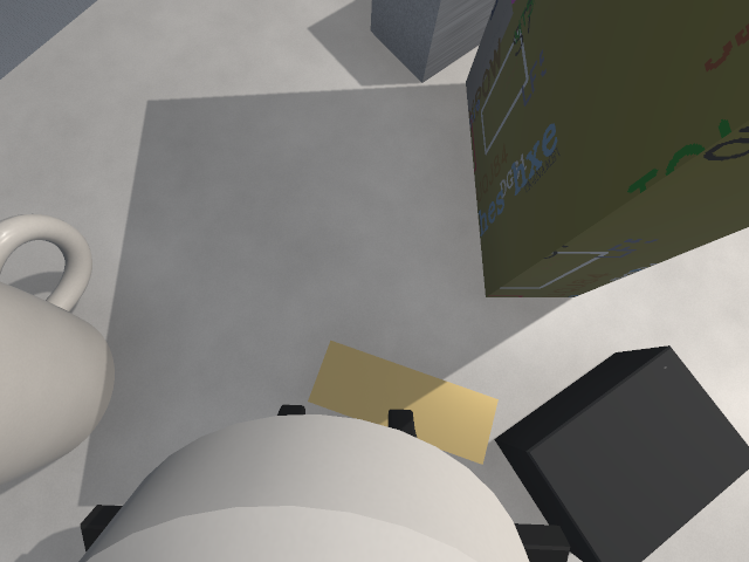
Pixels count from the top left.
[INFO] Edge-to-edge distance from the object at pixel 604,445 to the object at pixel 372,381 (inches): 0.3
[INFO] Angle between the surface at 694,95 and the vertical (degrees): 0
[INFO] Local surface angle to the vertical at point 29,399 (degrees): 3
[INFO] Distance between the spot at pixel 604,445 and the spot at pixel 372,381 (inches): 3.7
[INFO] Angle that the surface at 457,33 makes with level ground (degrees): 90
